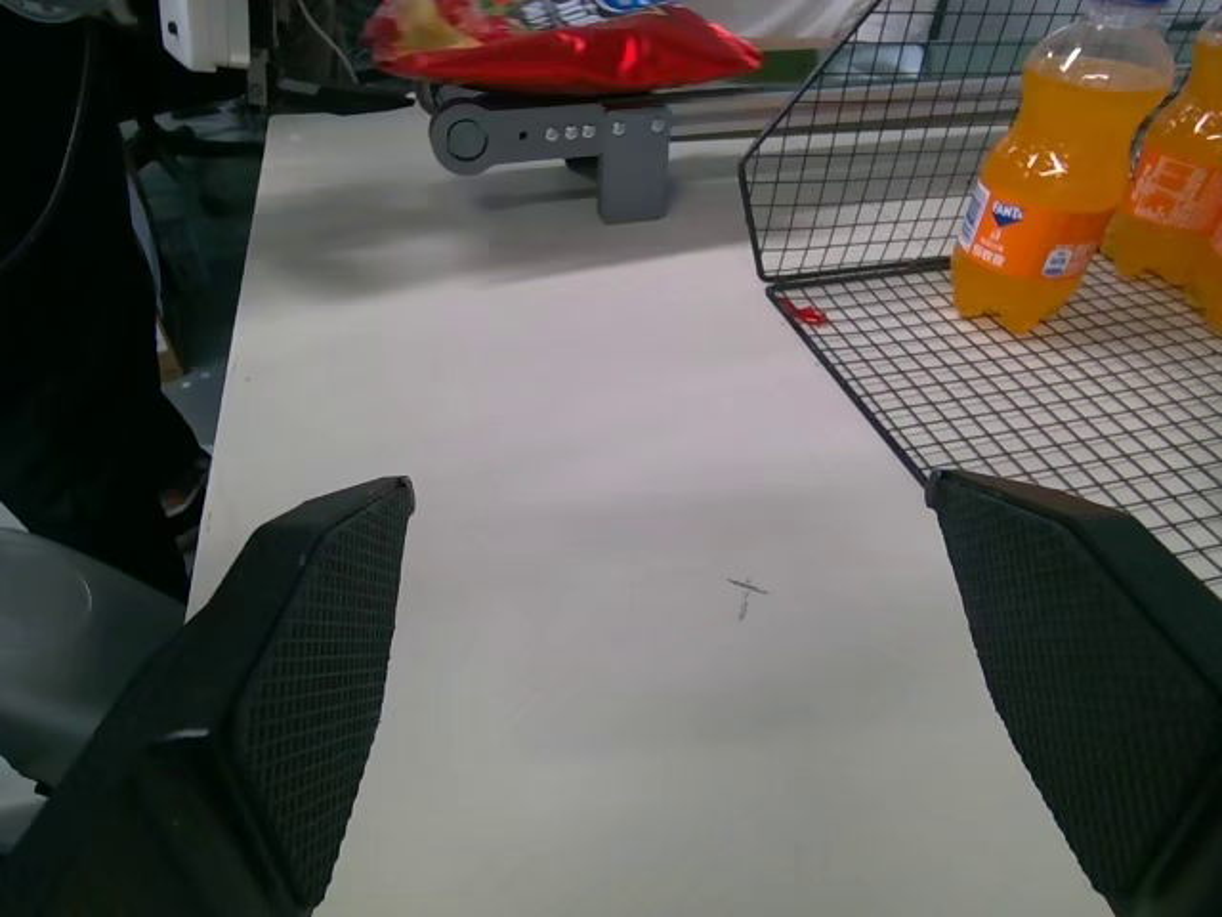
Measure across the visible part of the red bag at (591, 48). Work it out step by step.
Actual size ≈ 21.5 cm
Endpoints: (371, 45), (758, 52)
Size in pixels = √((758 − 371)² + (52 − 45)²) = 387 px
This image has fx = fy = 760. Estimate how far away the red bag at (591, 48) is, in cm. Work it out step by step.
Depth = focal length × actual size / size in pixels = 760 × 21.5 / 387 = 42.2 cm
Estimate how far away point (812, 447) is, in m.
0.32
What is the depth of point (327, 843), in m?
0.07
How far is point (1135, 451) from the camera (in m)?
0.32
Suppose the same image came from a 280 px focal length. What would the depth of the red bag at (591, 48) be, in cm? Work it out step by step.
Depth = focal length × actual size / size in pixels = 280 × 21.5 / 387 = 15.6 cm
